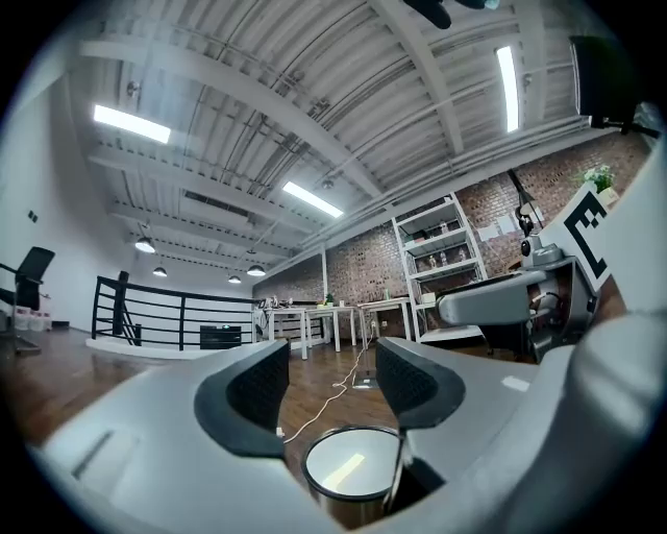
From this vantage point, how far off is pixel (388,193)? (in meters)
approx. 2.63 m
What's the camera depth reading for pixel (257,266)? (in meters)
approx. 4.20 m
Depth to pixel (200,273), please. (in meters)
approx. 5.11 m
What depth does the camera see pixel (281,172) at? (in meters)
approx. 2.44 m
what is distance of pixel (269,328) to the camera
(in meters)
approx. 1.82 m
